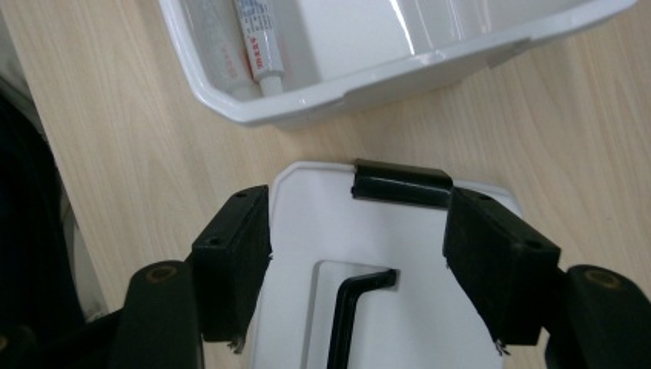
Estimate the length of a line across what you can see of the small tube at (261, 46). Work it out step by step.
Real size ≈ 2.0 cm
Endpoints: (248, 49), (276, 43)
Size in the image = √((276 − 248)² + (49 − 43)²) = 29 px
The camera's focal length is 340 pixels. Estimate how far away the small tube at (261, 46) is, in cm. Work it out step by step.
Depth = focal length × real size / size in the image = 340 × 2.0 / 29 = 23.4 cm
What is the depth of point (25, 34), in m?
0.242
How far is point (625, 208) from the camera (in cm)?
25.7
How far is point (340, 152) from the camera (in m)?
0.251
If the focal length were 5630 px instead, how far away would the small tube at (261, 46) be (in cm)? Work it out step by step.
Depth = focal length × real size / size in the image = 5630 × 2.0 / 29 = 388.3 cm
